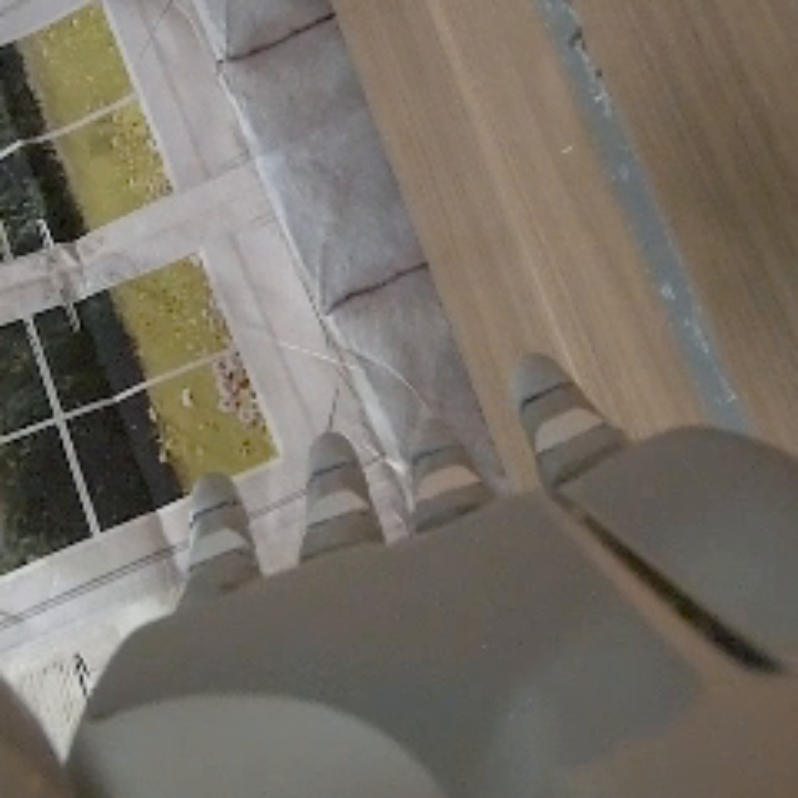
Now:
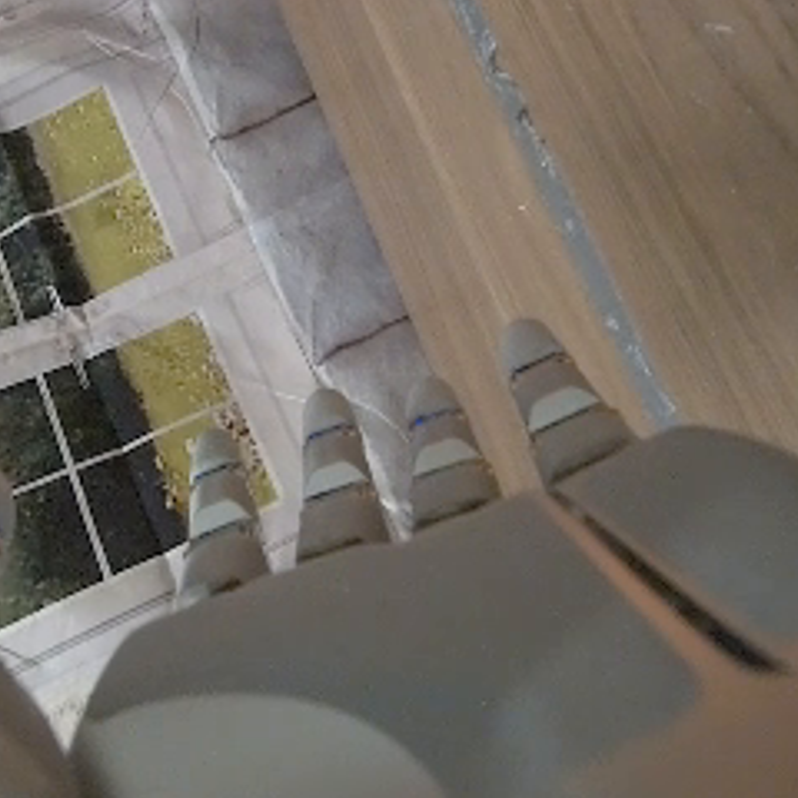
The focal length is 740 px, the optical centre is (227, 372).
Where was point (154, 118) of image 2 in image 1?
[156, 35]
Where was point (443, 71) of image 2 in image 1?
out of view
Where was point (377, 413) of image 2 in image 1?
[387, 368]
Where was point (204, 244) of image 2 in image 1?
[207, 178]
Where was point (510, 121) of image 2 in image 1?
[560, 46]
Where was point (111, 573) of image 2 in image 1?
[99, 530]
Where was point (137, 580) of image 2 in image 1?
[128, 537]
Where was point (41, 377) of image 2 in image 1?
[31, 318]
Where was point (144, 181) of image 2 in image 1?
[144, 106]
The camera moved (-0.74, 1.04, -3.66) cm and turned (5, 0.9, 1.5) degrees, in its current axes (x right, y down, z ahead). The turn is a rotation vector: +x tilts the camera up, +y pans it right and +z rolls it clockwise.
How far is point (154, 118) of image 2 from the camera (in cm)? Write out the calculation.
In image 1: (156, 35)
Lens distortion: small, but non-square pixels can throw off triangulation
Depth ≈ 59.8 cm
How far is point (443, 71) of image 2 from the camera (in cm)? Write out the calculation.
In image 1: out of view, so can't triangulate
Depth ≈ 34.3 cm
